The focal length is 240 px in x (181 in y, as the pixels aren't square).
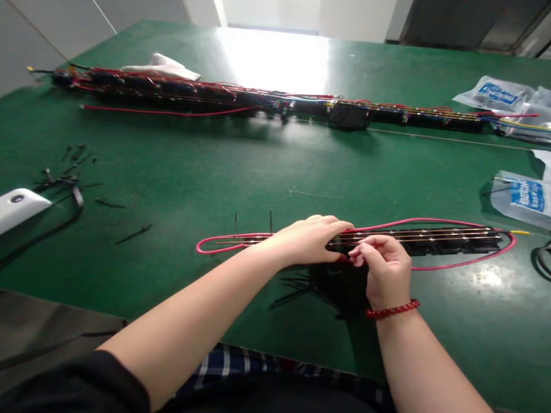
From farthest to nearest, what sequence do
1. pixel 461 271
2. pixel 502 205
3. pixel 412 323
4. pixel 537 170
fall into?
pixel 537 170 → pixel 502 205 → pixel 461 271 → pixel 412 323

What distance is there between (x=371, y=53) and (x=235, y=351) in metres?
1.140

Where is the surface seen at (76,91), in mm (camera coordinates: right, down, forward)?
(-557, -434, 749)

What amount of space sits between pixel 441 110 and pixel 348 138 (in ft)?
0.807

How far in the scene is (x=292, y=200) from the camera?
46.2cm

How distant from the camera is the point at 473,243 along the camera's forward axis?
0.347m

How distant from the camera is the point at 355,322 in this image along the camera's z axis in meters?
0.324

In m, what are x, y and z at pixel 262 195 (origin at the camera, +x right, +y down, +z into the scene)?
(-0.022, -0.030, 0.479)

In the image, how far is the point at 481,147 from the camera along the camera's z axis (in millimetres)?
499

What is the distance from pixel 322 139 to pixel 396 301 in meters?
0.461

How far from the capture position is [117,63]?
0.823m

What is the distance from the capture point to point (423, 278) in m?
0.349

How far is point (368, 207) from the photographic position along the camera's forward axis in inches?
17.03

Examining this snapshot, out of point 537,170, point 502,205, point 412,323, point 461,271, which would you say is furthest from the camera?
point 537,170

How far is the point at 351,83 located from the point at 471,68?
407 millimetres

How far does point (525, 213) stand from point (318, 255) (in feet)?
1.268

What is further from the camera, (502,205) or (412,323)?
(502,205)

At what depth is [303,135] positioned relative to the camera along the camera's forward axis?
0.577 meters

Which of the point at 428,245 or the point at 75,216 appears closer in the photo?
the point at 428,245

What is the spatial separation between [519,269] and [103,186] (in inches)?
30.89

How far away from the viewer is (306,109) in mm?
629

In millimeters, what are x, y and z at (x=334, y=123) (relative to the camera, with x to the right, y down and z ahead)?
(147, -274, 570)
